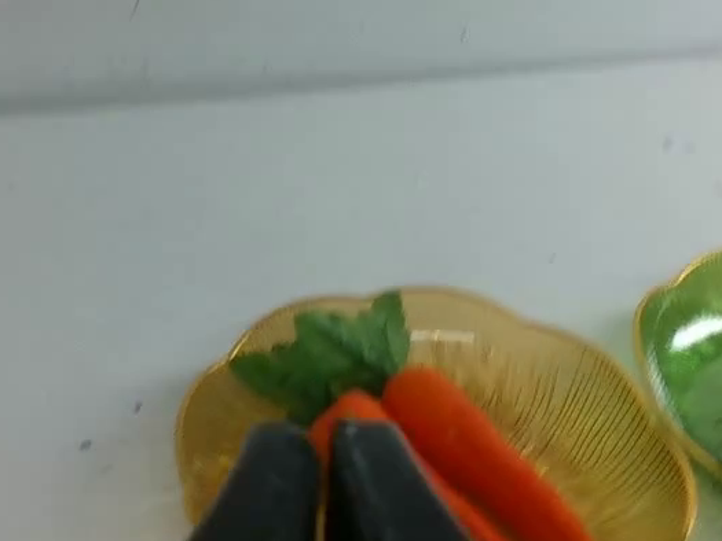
Estimate how far from the lens pixel column 403, row 192 is.
Answer: 0.860 m
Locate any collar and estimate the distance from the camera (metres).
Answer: not in frame
Pixel column 80, row 468 — depth?
Answer: 0.628 m
Find the real distance, not the image one, between pixel column 381, row 468 and the amber plate near column 597, row 463.
Answer: 0.563 m
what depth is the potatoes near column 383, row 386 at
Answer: potatoes not found
